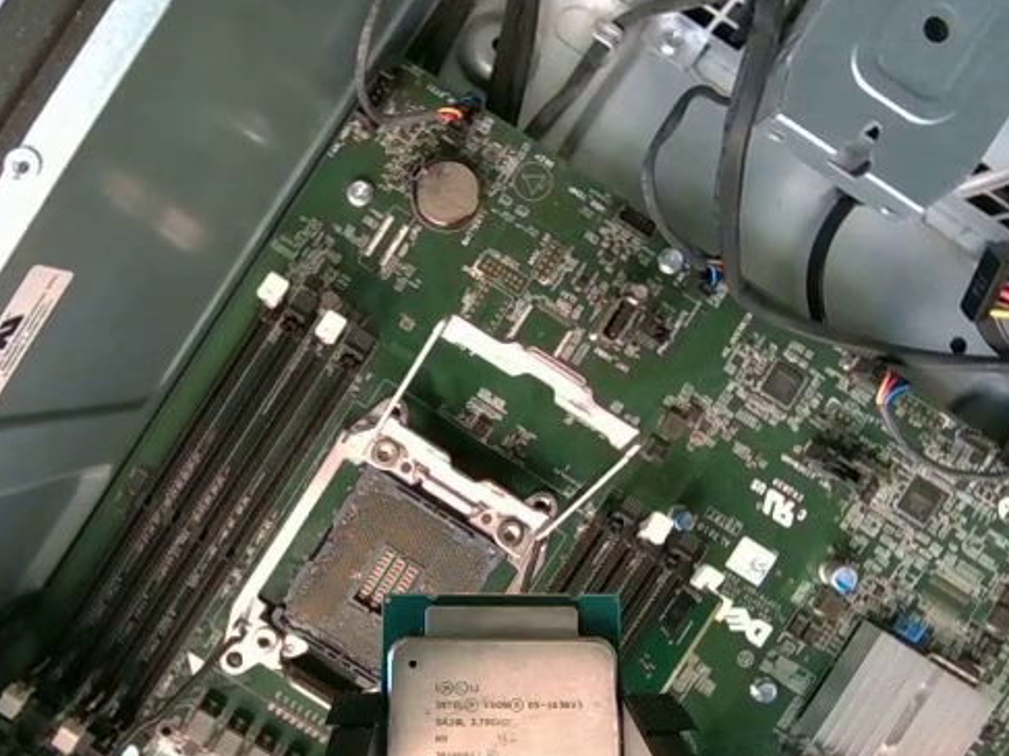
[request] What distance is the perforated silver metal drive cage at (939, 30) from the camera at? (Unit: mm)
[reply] 178 mm
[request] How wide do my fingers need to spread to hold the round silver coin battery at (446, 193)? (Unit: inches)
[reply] 0.8 in
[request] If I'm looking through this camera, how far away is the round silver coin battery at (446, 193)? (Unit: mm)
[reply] 256 mm
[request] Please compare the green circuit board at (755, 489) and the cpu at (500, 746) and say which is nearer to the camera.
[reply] the cpu
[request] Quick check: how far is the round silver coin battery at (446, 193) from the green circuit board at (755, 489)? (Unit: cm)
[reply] 13.6 cm
